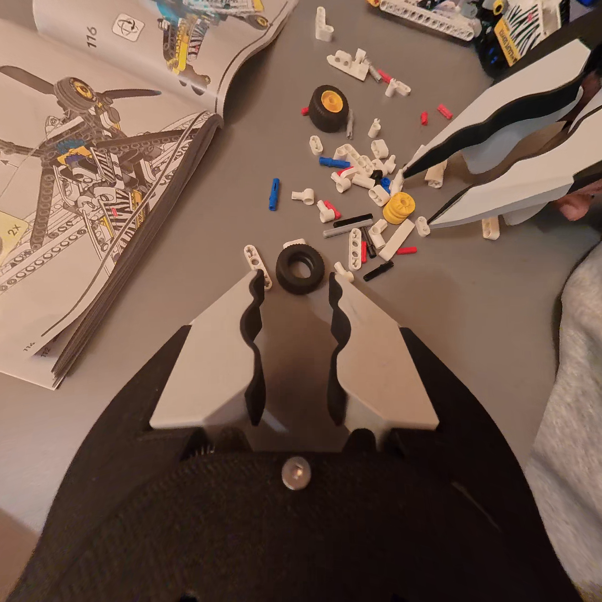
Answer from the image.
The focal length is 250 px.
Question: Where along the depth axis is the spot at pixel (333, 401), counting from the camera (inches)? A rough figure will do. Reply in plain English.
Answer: The estimated depth of the spot at pixel (333, 401) from the camera is 3 in.

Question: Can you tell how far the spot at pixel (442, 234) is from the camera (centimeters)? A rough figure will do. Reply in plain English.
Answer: The spot at pixel (442, 234) has a depth from the camera of 20 cm.

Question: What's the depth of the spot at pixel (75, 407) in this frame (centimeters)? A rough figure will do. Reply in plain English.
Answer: The spot at pixel (75, 407) lies at roughly 12 cm from the camera.

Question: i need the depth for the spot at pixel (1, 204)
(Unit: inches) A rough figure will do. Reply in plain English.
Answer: From where the picture was taken, the spot at pixel (1, 204) is about 5 in away.

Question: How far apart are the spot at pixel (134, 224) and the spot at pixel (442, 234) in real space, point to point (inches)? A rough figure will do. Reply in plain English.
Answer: The estimated distance from the spot at pixel (442, 234) to the spot at pixel (134, 224) is 8 in.

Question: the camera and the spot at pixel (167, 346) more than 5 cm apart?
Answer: yes

